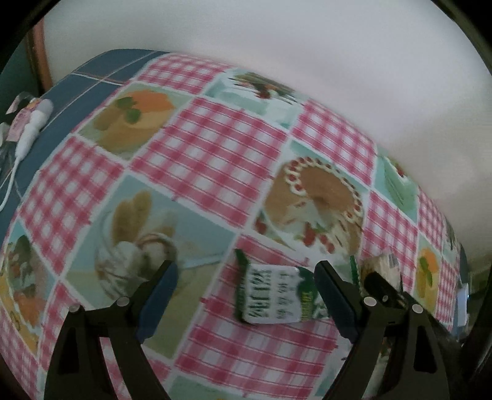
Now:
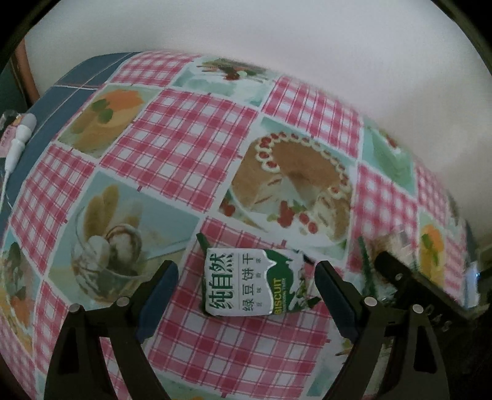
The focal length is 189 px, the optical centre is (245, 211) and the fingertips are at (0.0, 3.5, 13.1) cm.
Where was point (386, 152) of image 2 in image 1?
[395, 180]
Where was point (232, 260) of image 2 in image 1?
[270, 275]
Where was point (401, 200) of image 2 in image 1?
[404, 225]
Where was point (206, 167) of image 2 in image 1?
[240, 184]
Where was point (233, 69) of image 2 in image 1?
[264, 87]
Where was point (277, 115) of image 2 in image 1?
[304, 139]
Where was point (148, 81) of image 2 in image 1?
[177, 86]
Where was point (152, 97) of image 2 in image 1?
[184, 104]
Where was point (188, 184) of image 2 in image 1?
[223, 199]
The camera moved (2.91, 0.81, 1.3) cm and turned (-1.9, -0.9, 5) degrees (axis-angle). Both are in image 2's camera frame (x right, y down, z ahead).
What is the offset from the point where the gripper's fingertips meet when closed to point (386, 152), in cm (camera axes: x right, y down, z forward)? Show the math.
Match in image 1: (395, 180)
Lens distortion: too large to triangulate
Depth ≈ 19.6 cm
Right of the camera ≈ 19.4 cm
Down from the camera ≈ -8.1 cm
Offset = (right, down, depth) - fingertips = (19.4, -8.1, 19.6) - (0.0, 3.5, 13.1) = (19.4, -11.6, 6.5) cm
If I closed now, would that point be between the fingertips? no
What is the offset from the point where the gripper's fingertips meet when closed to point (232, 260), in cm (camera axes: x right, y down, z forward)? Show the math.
Match in image 1: (270, 275)
Lens distortion: small
With the camera's turn undone = (270, 275) rotated by (1.9, 0.9, -5) degrees = (278, 266)
Disparity in x = 278 - 232 = 46 px
Pixels from centre = 278 - 245 = 33 px
Depth = (focal length · move right - pixels from centre · move ahead) / disparity = (189 · 2.91 - 33 · 1.3) / 46 = (549.99 - 42.9) / 46 = 507.09 / 46 = 11.0 cm
Right of the camera = (x - centre x) · depth / focal length = (232 - 245) · 11.0 / 189 = -0.8 cm
Down from the camera = (y - centre y) · depth / focal length = (260 - 211) · 11.0 / 189 = 2.9 cm
Offset = (right, down, depth) - fingertips = (-0.8, 2.9, 11.0) - (0.0, 3.5, 13.1) = (-0.8, -0.6, -2.1) cm
If I closed now, would that point be between the fingertips? maybe
